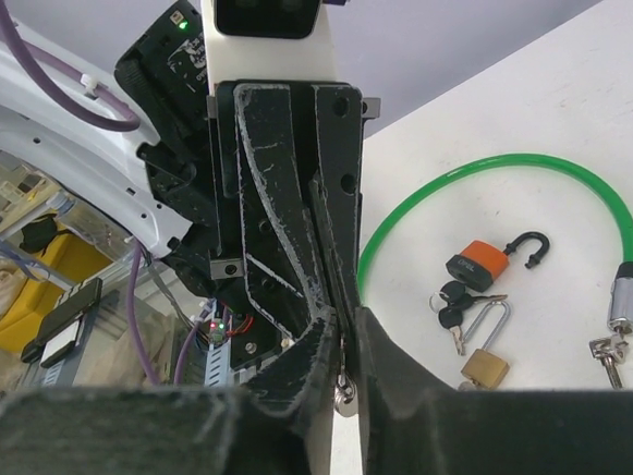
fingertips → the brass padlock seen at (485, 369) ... 23.4cm.
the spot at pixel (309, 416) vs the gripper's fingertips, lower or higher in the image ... Lower.
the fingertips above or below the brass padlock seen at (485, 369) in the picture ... Above.
